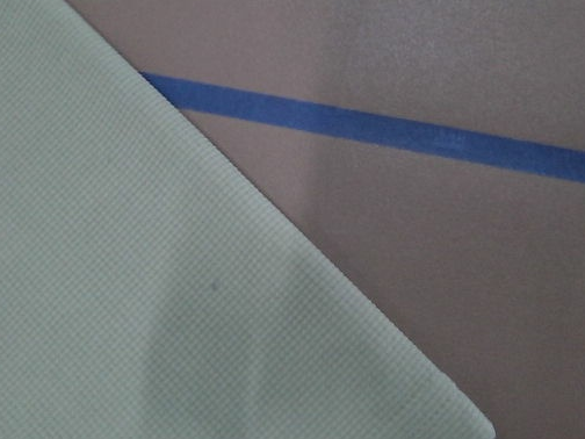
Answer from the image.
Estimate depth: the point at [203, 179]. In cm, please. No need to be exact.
Approx. 18 centimetres.
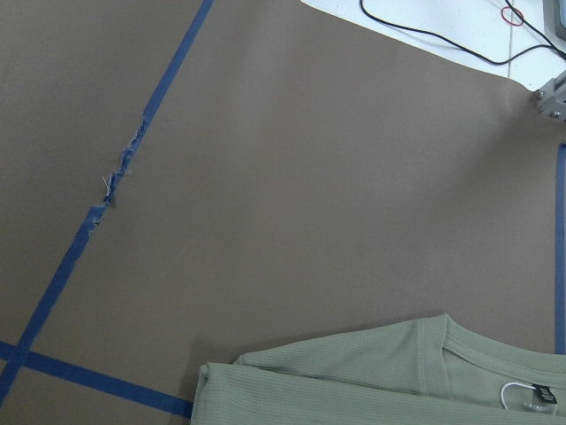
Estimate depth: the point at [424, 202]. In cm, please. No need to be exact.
Approx. 38 centimetres.
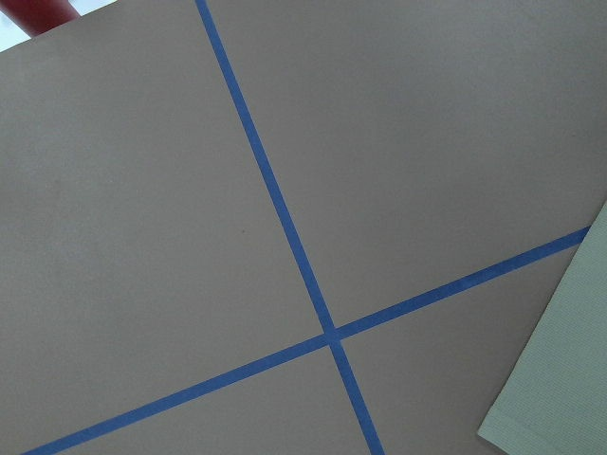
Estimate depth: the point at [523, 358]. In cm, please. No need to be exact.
Approx. 34 centimetres.
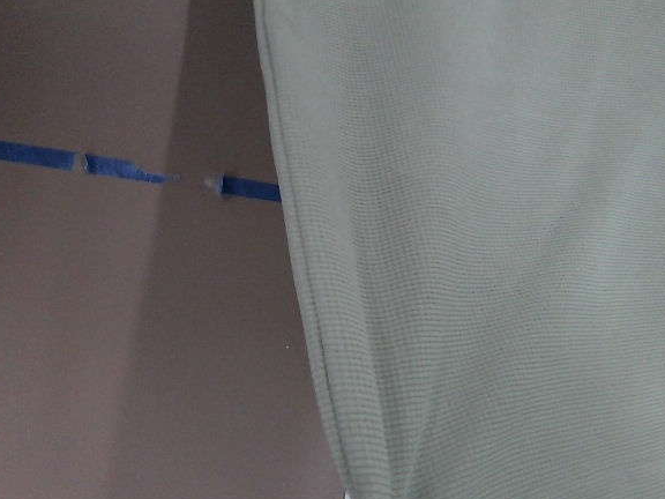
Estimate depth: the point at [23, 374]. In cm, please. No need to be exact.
Approx. 29 centimetres.
